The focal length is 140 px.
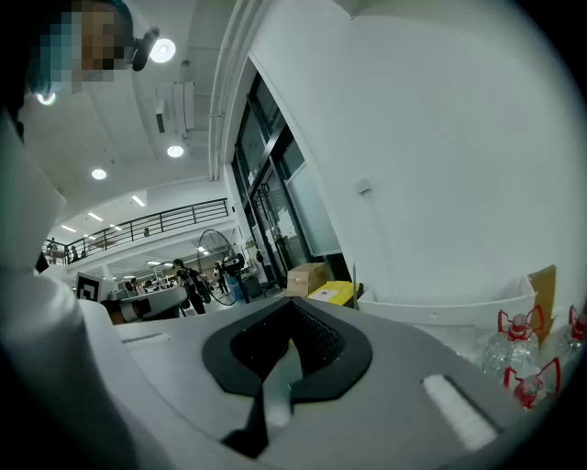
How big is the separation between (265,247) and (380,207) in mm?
3096

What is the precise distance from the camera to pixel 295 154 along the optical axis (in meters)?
1.950

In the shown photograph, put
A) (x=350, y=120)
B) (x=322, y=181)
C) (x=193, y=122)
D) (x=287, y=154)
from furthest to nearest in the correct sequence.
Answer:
(x=193, y=122) > (x=287, y=154) > (x=322, y=181) > (x=350, y=120)

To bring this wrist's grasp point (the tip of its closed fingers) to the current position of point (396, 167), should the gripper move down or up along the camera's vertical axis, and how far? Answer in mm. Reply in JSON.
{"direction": "up", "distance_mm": 419}

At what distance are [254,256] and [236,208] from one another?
6.297 ft

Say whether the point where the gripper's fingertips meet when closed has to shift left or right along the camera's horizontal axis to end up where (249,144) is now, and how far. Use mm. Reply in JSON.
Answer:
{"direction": "left", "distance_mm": 1173}

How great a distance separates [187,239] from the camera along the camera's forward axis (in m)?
4.265

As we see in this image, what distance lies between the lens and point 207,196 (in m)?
5.100

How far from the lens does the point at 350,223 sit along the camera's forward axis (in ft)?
3.418

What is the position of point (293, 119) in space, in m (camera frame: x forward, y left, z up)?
(1.214, 0.010, 1.135)

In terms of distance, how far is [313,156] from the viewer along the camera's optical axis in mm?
1166

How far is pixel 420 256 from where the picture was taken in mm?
659

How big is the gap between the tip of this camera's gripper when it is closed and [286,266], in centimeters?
277.6

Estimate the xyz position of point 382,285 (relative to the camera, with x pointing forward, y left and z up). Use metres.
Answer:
(0.906, -0.677, -0.424)

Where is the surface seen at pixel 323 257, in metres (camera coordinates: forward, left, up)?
(2.110, -0.458, -0.440)

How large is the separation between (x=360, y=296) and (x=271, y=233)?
2410 millimetres

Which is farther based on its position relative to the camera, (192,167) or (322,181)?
(192,167)

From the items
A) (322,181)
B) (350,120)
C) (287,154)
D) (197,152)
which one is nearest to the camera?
(350,120)

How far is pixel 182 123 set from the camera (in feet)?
9.387

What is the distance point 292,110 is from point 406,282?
6.036ft

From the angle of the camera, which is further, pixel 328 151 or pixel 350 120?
pixel 328 151

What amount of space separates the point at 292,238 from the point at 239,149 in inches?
138.32

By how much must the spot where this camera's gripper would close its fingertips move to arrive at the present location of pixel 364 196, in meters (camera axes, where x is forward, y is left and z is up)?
(0.790, -0.502, 0.281)

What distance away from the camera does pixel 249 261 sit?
405.0 centimetres

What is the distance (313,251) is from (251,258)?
91.51 inches

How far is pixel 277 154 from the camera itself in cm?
226.0

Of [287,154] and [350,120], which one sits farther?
[287,154]
